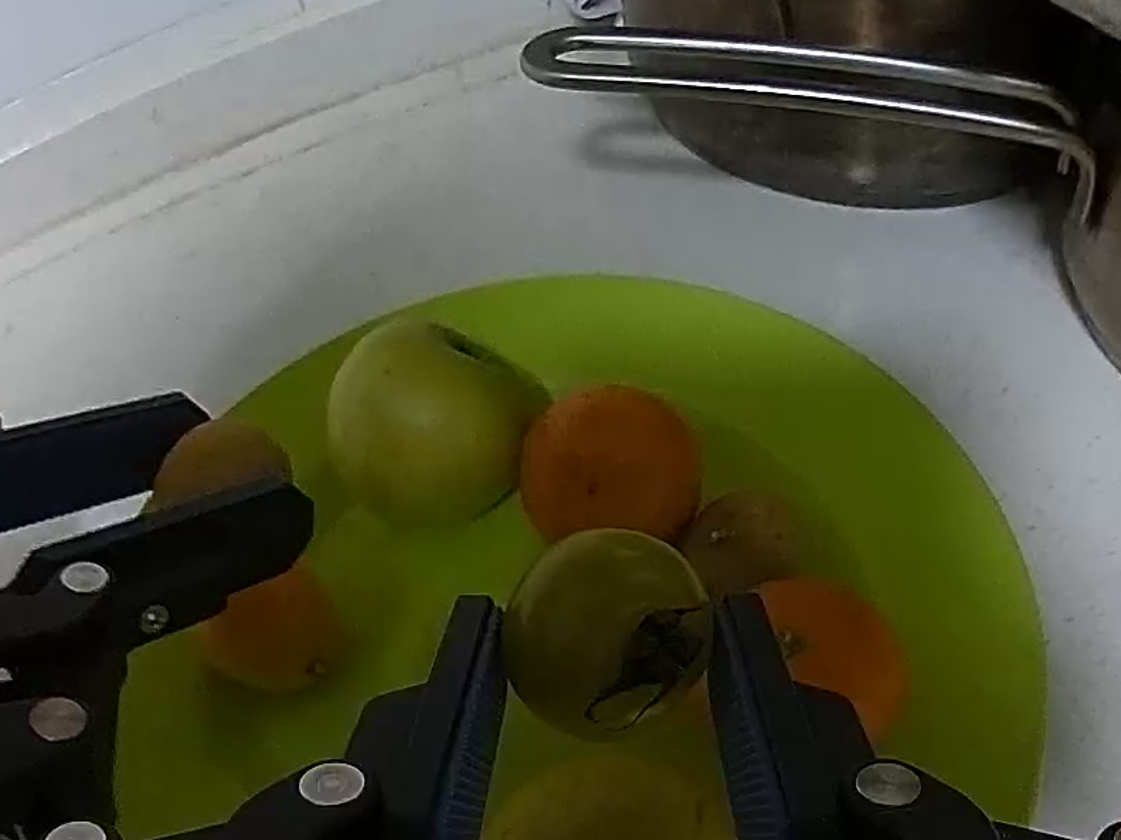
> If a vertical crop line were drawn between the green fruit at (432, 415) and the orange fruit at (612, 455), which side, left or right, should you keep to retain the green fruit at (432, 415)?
Left.
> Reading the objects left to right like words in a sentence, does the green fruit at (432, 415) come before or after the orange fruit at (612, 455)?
Before.
